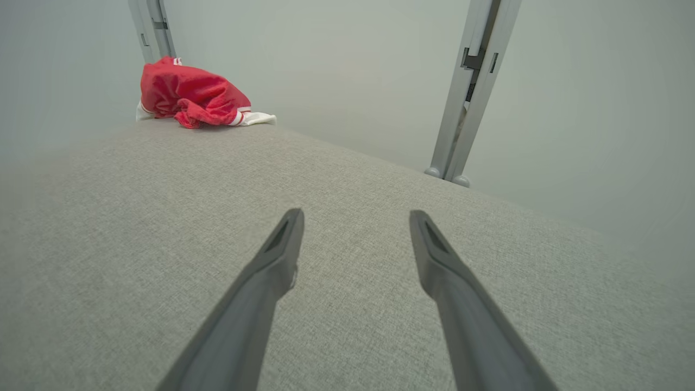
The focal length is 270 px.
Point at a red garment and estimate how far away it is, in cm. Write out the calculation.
Location: (189, 94)
Edge pixels: (141, 79), (242, 112)
Apparent size = √((242 - 141)² + (112 - 79)²) = 106 px
True size ≈ 17.2 cm
Distance = focal length × true size / apparent size = 270 × 17.2 / 106 = 43.8 cm
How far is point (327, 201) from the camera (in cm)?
28.9
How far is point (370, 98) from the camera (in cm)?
66.0
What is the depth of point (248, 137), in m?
0.43
